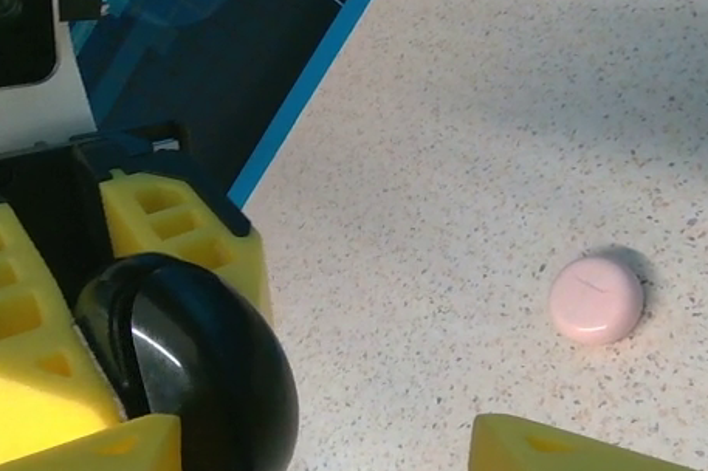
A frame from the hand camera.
| breadth of the pink disc (centimetres) | 4.6 |
| camera depth of the pink disc (centimetres) | 31.5 |
